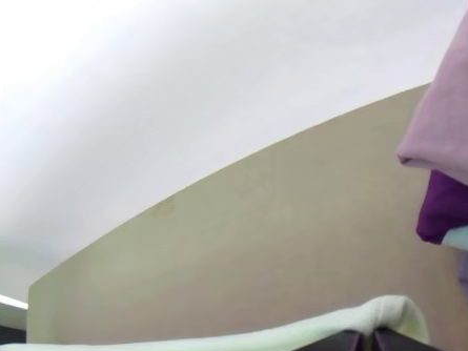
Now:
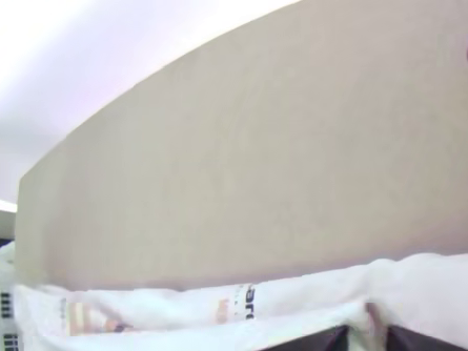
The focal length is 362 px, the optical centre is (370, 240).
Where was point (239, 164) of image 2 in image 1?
[217, 328]
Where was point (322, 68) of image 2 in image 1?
[285, 233]
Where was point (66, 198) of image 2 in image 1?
[70, 321]
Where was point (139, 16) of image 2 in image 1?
[118, 157]
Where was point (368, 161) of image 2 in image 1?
hidden
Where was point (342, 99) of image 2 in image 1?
[305, 269]
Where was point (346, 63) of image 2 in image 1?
[307, 228]
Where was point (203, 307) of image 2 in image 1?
out of view
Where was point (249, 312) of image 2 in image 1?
out of view
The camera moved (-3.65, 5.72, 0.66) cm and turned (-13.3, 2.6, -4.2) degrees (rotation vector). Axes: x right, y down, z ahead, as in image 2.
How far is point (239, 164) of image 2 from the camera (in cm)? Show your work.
Match in image 1: (217, 328)
Lens distortion: too large to triangulate
Depth by eye: about 26.3 cm
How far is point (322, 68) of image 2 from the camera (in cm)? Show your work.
Match in image 1: (285, 233)
Lens distortion: too large to triangulate
Depth by eye: about 24.6 cm
